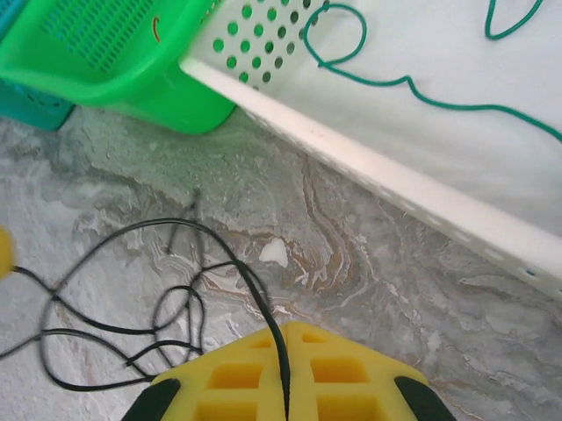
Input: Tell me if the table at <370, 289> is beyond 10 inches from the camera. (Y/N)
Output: N
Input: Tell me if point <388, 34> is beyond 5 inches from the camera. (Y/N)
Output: Y
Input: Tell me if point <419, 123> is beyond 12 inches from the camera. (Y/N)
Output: N
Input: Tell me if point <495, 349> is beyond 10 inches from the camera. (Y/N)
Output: N
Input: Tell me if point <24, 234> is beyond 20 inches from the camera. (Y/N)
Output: N
